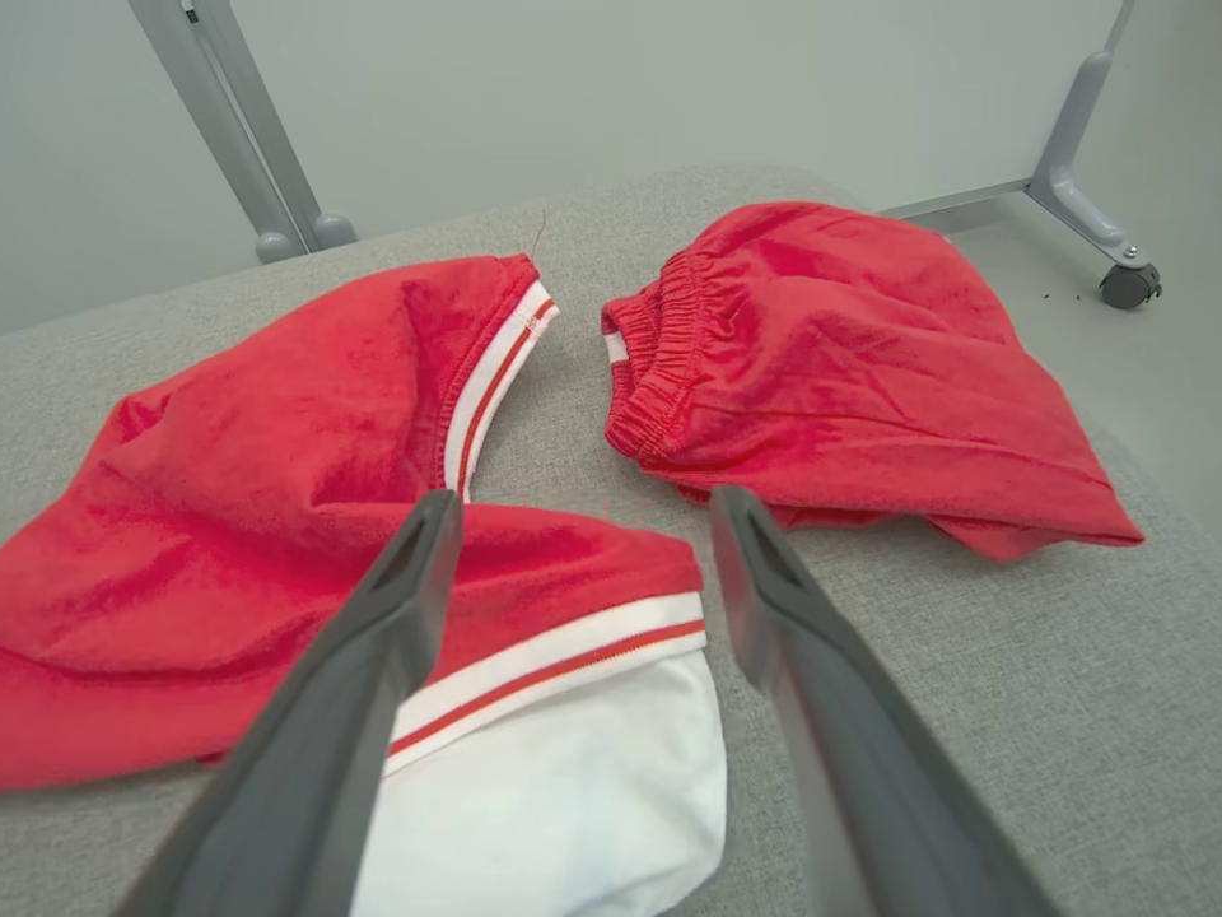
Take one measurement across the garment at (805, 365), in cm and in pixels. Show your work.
True size ≈ 17.9 cm
Edges: (603, 332), (1069, 408)
Size in pixels = sqrt((1069 - 603)^2 + (408 - 332)^2) = 472 px
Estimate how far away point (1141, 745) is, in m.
0.18
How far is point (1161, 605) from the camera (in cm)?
21.0
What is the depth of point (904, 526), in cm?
22.9
